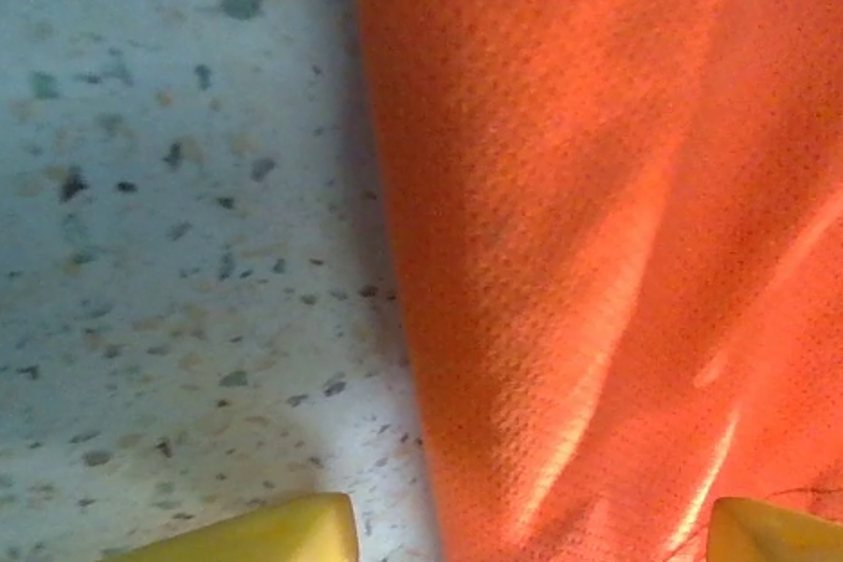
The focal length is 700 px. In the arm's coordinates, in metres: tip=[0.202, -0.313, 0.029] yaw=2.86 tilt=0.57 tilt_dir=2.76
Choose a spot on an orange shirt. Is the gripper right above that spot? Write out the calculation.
Orange shirt: pixel (665, 242)
Where the gripper would land: (513, 512)
Error right in the image: about 0.025 m
Error up in the image: about 0.034 m
Image right, in the arm's axes = (cos(yaw), sin(yaw)) = (cos(2.86), sin(2.86)) = (-0.961, 0.278)
Image up, in the arm's axes = (-sin(yaw), cos(yaw)) = (-0.278, -0.961)
Move = error right * image right + error up * image up = 0.025 * (-0.961, 0.278) + 0.034 * (-0.278, -0.961) = (-0.033, -0.026) m
Goal = tip + move = (0.202, -0.313) + (-0.033, -0.026) = (0.169, -0.339) m
Distance to move = sqrt((-0.033)^2 + (-0.026)^2) = 0.042 m
Lined up (within 0.02 m)? 0.042 >= 0.02, so no
